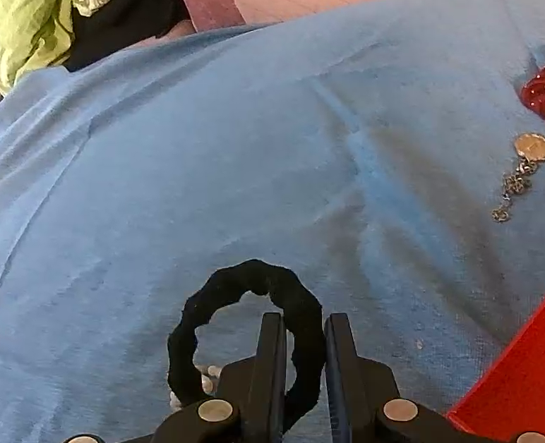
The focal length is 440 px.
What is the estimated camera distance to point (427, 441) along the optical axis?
0.219ft

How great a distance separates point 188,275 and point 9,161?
0.431 metres

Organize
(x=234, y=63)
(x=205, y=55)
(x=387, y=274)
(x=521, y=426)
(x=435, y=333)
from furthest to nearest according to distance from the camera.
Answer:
(x=205, y=55)
(x=234, y=63)
(x=387, y=274)
(x=435, y=333)
(x=521, y=426)

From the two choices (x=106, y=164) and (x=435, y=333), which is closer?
(x=435, y=333)

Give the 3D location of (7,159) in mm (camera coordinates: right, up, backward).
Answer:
(-387, 88, -541)

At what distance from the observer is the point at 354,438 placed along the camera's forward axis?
0.233ft

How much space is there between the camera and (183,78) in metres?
0.500

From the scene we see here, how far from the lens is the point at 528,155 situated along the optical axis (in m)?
0.228

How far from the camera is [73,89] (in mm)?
560

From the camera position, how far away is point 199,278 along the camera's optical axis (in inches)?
10.76

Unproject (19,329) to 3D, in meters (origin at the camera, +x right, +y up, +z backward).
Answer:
(-0.216, -0.092, -0.316)

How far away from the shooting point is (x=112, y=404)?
0.763ft

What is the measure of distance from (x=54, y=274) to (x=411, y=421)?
0.347 meters

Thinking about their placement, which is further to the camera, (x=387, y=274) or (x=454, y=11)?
(x=454, y=11)

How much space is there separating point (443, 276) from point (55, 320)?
28.1cm

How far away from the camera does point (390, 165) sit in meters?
0.266

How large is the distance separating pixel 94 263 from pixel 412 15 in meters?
0.384

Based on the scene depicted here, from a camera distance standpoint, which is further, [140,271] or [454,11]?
[454,11]

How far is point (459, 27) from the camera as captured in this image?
1.137 feet

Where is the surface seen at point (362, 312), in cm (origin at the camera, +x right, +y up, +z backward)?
(4.5, -4.6, -21.3)

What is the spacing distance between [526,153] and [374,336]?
0.478 ft

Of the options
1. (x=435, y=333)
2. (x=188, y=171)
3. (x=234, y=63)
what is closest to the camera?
(x=435, y=333)

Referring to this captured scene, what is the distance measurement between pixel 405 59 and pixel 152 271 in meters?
0.268
